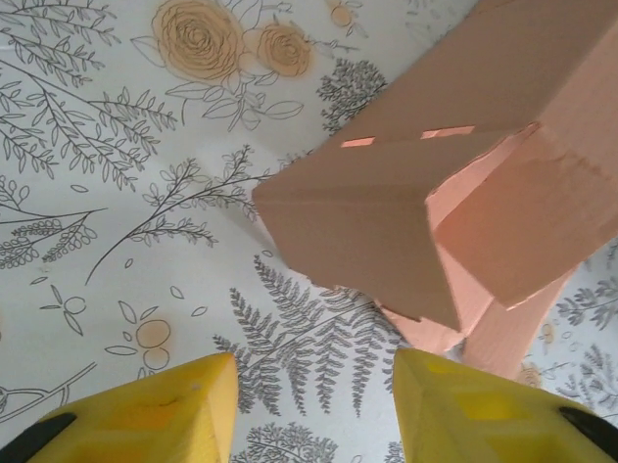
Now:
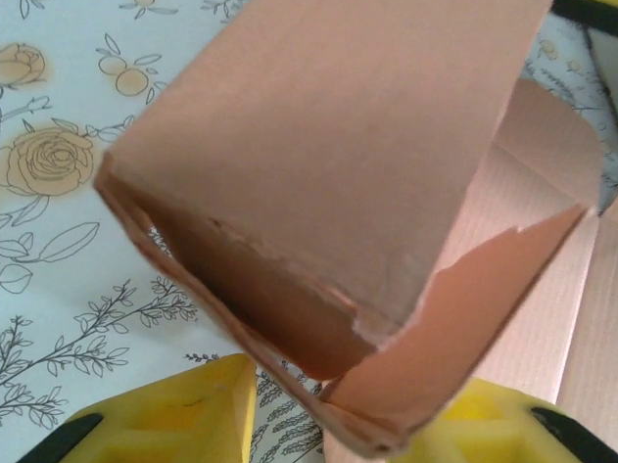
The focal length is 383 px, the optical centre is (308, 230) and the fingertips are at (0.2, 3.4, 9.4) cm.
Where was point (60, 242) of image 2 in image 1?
[279, 107]
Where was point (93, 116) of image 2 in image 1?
[314, 31]
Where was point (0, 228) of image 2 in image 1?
[248, 83]
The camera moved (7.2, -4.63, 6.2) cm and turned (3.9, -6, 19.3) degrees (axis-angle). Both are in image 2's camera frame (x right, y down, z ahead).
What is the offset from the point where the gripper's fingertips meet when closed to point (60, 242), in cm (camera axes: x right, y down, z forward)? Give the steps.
In image 1: (279, 107)
Lens distortion: small
With the camera's turn undone = (279, 107) rotated by (-3.9, 6, -19.3) degrees = (285, 145)
Shift in x = 285 - 60 = 225 px
Pixels from centre = 285 - 308 = -23 px
Depth = (focal length * move right - pixels from centre * move ahead) / shift = (383 * 7.2 - (-23) * 6.2) / 225 = (2757.6 - (-142.6)) / 225 = 2900.2 / 225 = 12.9 cm
Right of the camera = (x - centre x) * depth / focal length = (60 - 308) * 12.9 / 383 = -8.4 cm
Down from the camera = (y - centre y) * depth / focal length = (242 - 230) * 12.9 / 383 = 0.4 cm
Offset = (right, down, depth) - fingertips = (-8.4, 0.4, 12.9) - (0.2, 3.4, 9.4) = (-8.6, -3.0, 3.5) cm
Between the fingers? no
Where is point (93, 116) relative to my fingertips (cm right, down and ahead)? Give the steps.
In image 1: (314, 31)
Lens distortion: small
With the camera's turn undone = (314, 31) rotated by (-3.9, 6, -19.3) degrees = (293, 65)
Shift in x = 293 - 93 = 200 px
Pixels from centre = 293 - 308 = -15 px
Depth = (focal length * move right - pixels from centre * move ahead) / shift = (383 * 7.2 - (-15) * 6.2) / 200 = (2757.6 - (-93)) / 200 = 2850.6 / 200 = 14.3 cm
Right of the camera = (x - centre x) * depth / focal length = (93 - 308) * 14.3 / 383 = -8.0 cm
Down from the camera = (y - centre y) * depth / focal length = (116 - 230) * 14.3 / 383 = -4.3 cm
Offset = (right, down, depth) - fingertips = (-8.0, -4.3, 14.3) - (0.2, 3.4, 9.4) = (-8.2, -7.7, 4.9) cm
Between the fingers? no
